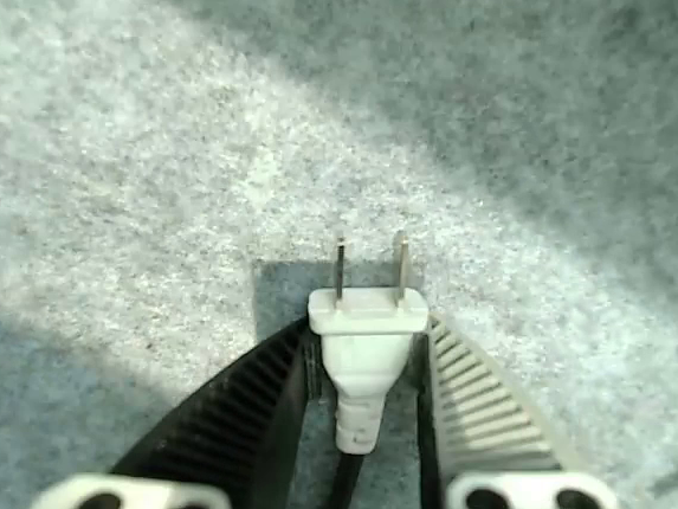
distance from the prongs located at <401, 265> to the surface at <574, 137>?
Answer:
about 4.0 cm
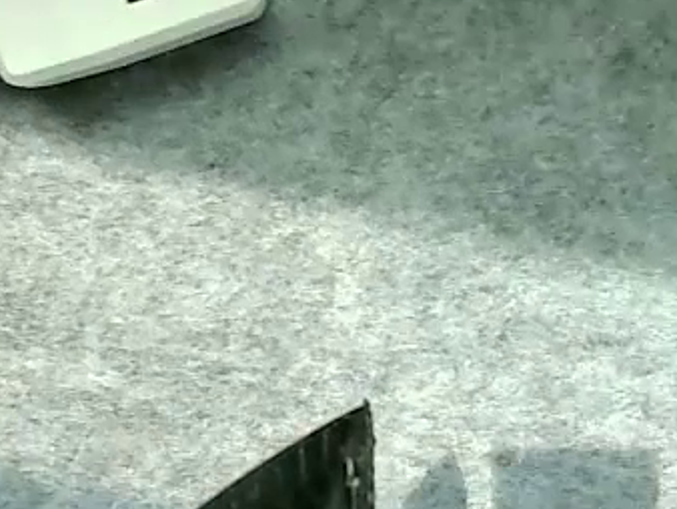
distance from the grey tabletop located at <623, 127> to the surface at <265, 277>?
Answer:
about 8.1 cm
